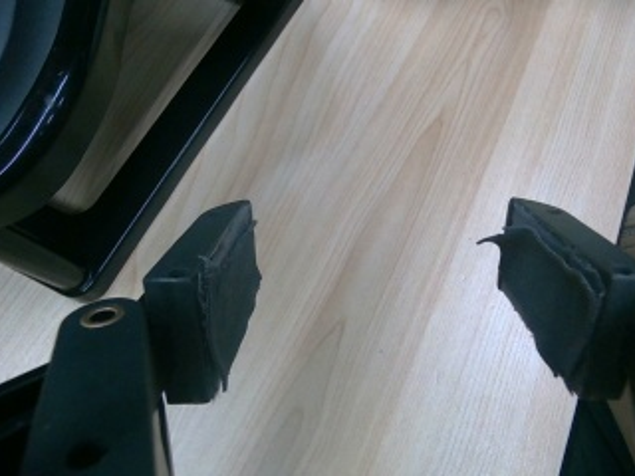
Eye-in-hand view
**Let me know the depth of pixel (x=566, y=328). (Unit: centimetres) Answer in JSON.**
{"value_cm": 7.8}

**Could you estimate how far pixel (x=258, y=177) is from the camera (centimetres)? Answer in JSON.**
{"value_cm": 26.4}

**Which is more close to camera, pixel (x=505, y=78) or pixel (x=108, y=30)? Answer in JSON.**
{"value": "pixel (x=108, y=30)"}

**please estimate depth for pixel (x=381, y=447)
(Unit: centimetres) Answer in JSON.**
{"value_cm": 20.8}

**From where this photo was taken, how far away is pixel (x=118, y=365) (centimetres)? Answer in JSON.**
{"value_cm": 6.3}

**What's the camera depth reading for pixel (x=129, y=193) (centimetres)? Answer in JSON.**
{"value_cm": 25.4}

